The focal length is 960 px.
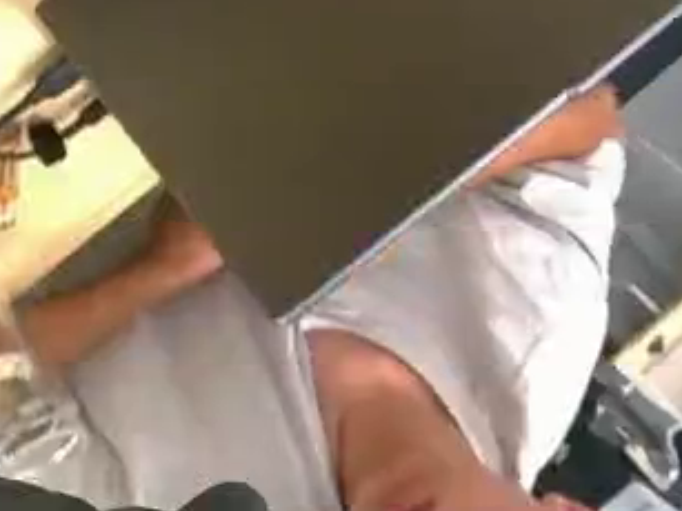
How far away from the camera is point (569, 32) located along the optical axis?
34.7cm

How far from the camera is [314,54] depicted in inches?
15.43

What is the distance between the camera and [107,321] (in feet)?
2.277

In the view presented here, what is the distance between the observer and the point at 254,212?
0.357 meters

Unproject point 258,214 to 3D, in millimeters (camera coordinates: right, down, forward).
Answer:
(-30, -15, 355)

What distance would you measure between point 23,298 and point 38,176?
0.121 m

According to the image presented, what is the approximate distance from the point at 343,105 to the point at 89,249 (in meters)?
0.357

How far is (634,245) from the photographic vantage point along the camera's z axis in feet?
9.194

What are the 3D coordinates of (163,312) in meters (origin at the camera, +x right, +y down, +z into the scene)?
(-0.130, 0.042, 0.708)

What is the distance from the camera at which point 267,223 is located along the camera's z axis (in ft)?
1.153

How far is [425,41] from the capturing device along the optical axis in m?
0.373

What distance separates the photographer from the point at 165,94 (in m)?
0.413

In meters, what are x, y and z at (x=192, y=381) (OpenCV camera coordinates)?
(-0.104, 0.088, 0.673)

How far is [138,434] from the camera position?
0.649 meters

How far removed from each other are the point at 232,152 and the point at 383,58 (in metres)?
0.069
